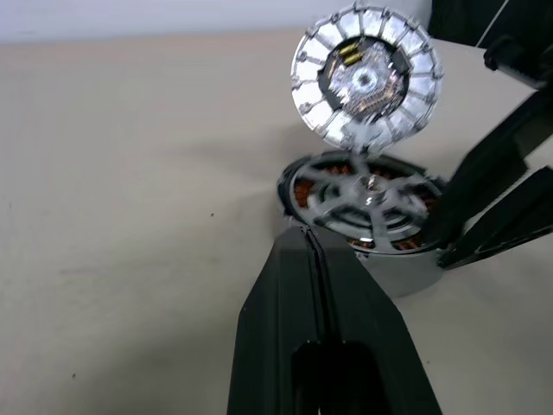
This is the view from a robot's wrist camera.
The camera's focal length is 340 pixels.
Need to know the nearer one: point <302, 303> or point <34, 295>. Point <302, 303>
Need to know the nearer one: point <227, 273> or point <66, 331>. Point <66, 331>
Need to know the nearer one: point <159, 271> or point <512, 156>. Point <512, 156>
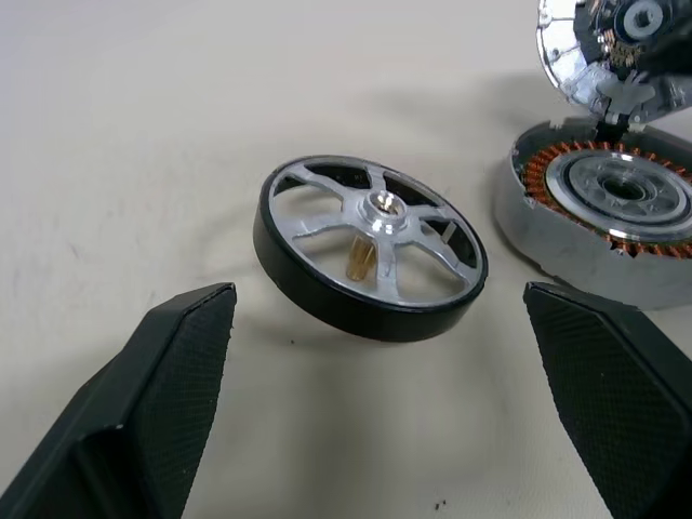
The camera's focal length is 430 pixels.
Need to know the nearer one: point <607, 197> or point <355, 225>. Point <355, 225>
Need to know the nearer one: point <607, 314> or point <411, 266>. Point <607, 314>
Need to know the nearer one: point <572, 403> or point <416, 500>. Point <572, 403>
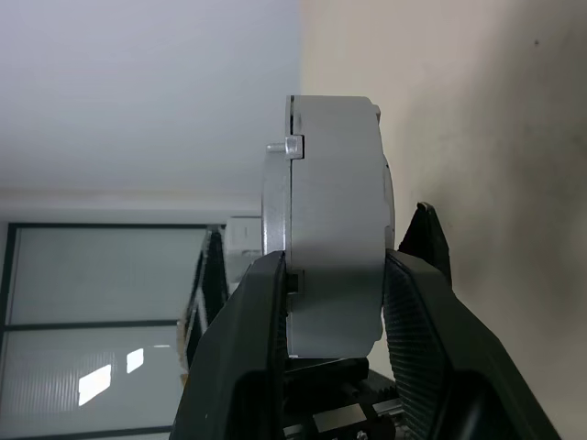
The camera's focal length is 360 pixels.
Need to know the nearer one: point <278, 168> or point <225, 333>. Point <225, 333>
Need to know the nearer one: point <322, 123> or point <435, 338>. Point <435, 338>
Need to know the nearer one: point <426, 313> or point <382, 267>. Point <426, 313>
